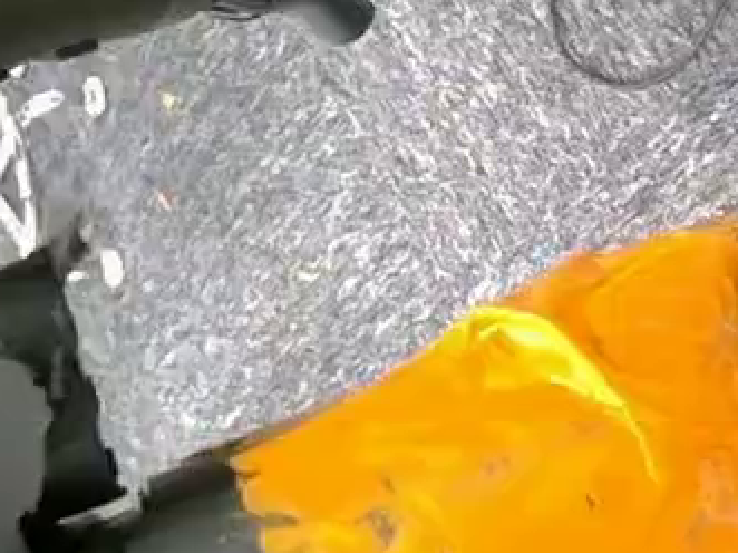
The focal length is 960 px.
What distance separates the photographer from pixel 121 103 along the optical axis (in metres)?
1.133

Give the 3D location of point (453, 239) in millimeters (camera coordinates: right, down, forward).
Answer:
(73, -31, 801)

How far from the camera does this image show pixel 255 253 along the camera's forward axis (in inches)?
39.29

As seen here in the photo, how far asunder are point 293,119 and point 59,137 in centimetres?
44.8

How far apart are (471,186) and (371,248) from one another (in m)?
0.136

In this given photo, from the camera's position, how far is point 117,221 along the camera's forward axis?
3.861 feet

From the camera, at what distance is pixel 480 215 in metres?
0.776

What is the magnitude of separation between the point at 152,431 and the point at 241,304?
0.862 feet

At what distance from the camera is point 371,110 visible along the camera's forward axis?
2.773ft

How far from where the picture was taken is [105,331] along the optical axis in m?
1.237

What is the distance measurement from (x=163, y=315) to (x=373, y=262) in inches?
13.94

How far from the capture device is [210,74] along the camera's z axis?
1.005 metres

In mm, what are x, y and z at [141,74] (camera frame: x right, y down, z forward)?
(-250, -227, 1094)

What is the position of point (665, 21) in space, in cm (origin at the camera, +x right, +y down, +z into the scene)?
(20.3, -17.5, 62.7)

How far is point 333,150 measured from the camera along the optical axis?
0.889 meters

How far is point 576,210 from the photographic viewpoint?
27.82 inches
